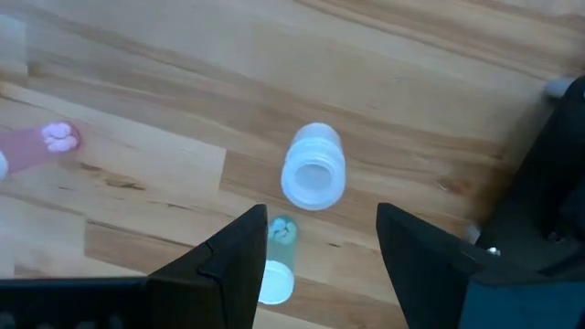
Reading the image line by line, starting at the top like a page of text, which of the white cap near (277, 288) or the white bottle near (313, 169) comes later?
the white cap
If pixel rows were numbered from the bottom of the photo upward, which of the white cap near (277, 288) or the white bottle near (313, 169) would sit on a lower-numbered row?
the white cap
